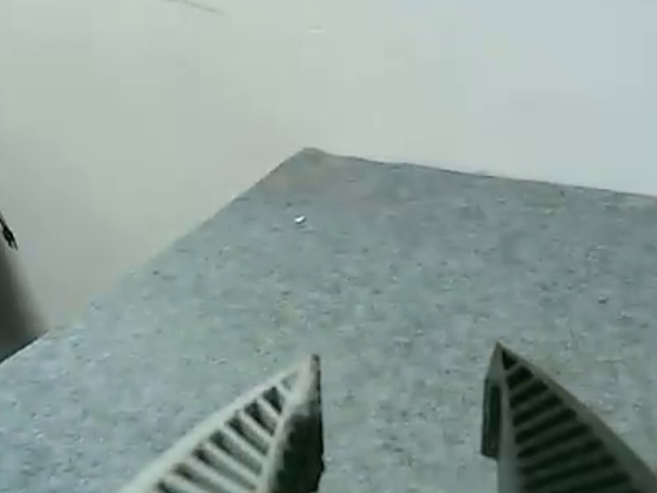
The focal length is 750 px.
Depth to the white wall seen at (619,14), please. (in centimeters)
43.9
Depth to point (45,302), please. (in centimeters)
115.8
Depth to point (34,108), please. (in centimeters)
88.6
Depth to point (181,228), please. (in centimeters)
82.7
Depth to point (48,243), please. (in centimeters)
104.1
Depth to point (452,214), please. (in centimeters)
51.7
